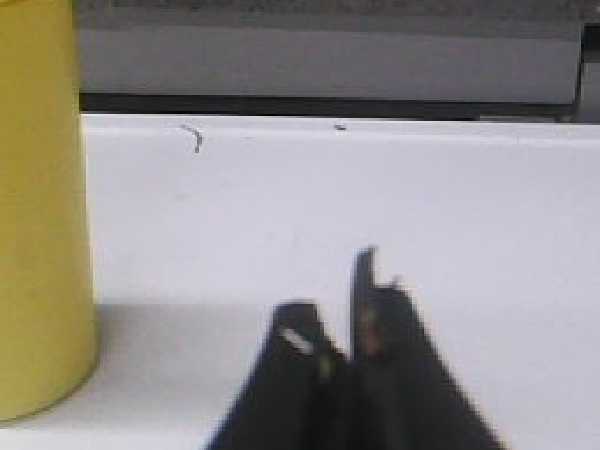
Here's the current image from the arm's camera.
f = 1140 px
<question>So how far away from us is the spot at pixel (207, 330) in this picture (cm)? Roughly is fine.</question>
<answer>Estimated at 42 cm.</answer>
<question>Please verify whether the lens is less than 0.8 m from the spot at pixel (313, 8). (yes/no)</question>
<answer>Yes.</answer>
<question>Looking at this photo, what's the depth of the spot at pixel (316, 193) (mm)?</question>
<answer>About 502 mm.</answer>
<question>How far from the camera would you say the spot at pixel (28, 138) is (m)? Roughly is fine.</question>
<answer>Looks like 0.33 m.</answer>
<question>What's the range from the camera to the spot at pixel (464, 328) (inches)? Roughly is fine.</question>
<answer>Looks like 17 in.</answer>
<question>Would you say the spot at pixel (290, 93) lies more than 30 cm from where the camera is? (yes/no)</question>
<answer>Yes.</answer>
